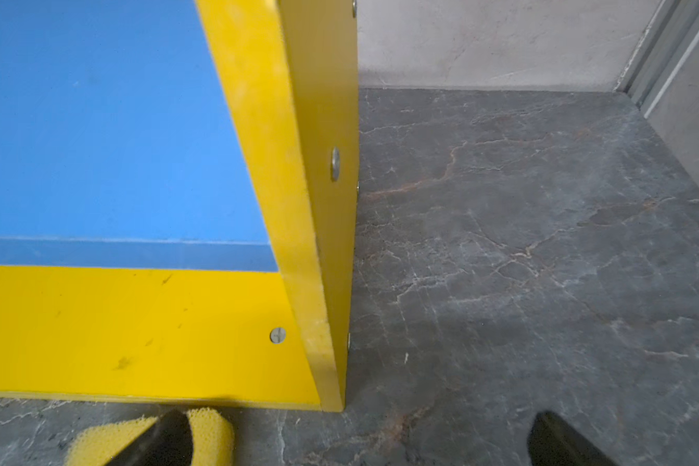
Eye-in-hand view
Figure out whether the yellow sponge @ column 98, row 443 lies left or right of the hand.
Left.

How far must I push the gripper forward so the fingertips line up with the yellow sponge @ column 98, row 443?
4.2 cm.

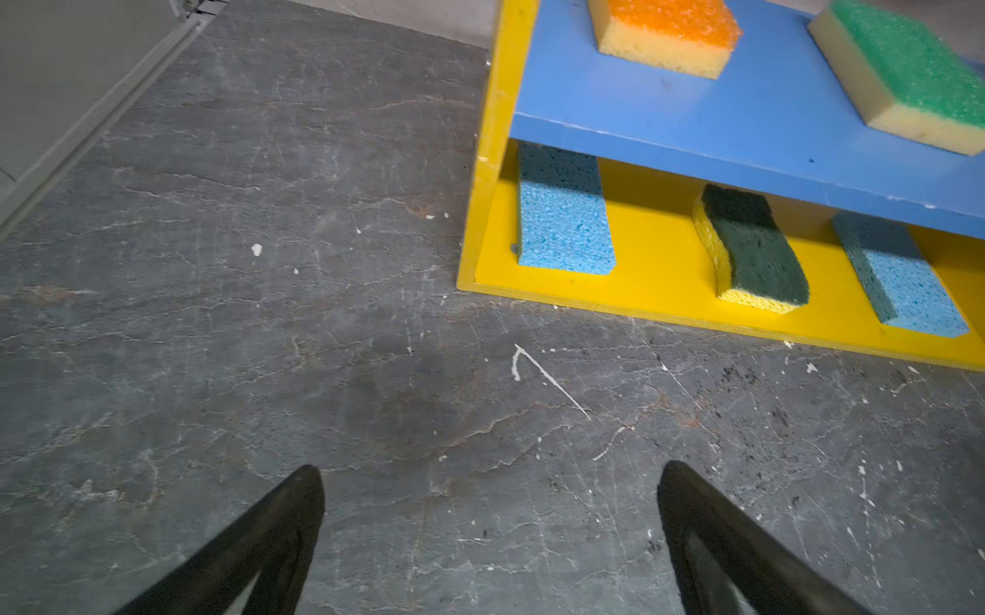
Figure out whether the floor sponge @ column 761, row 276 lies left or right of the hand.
Right.

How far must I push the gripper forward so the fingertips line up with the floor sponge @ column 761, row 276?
19.5 cm.

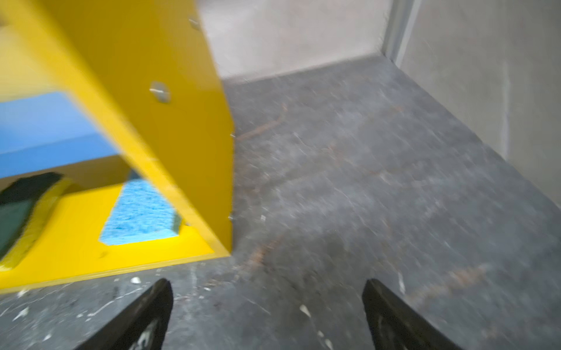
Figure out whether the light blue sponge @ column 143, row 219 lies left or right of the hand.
Left.

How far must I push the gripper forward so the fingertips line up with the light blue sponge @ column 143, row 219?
9.6 cm.

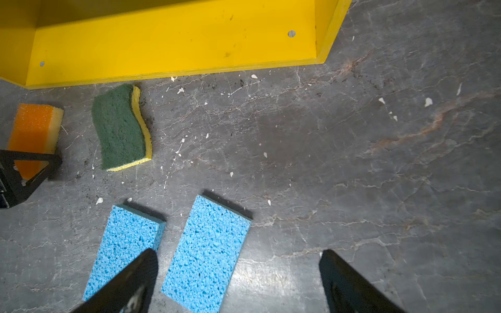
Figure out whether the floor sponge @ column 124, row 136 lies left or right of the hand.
Left.

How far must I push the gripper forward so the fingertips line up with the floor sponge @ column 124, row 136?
16.7 cm.

